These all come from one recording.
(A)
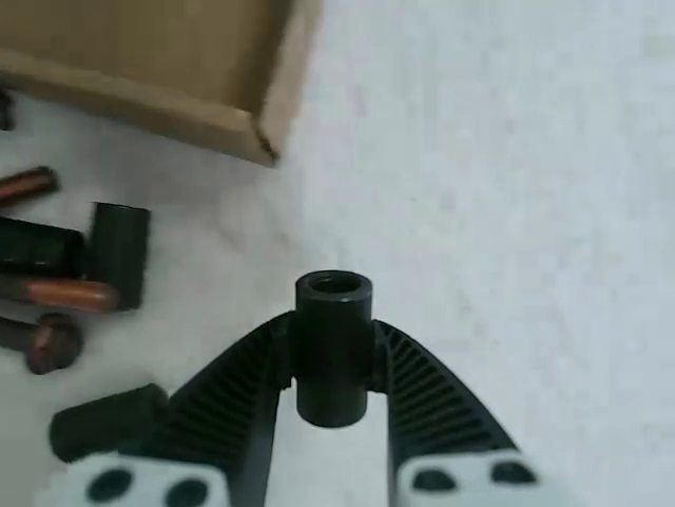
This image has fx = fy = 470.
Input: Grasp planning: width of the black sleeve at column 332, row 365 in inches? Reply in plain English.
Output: A grasp on the black sleeve at column 332, row 365 requires a jaw opening of about 0.8 in.
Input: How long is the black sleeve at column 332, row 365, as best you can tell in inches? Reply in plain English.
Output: The maximum extent of the black sleeve at column 332, row 365 is roughly 1.6 in.
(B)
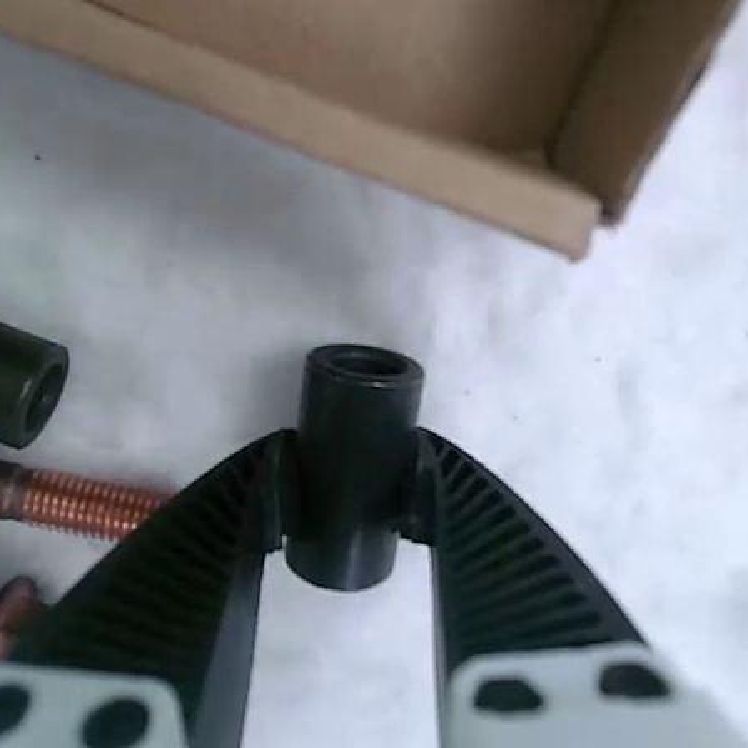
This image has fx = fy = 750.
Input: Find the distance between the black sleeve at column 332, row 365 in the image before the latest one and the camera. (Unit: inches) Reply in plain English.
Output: Seen from the camera, the black sleeve at column 332, row 365 in the image before the latest one lies at a depth of 4.5 in.
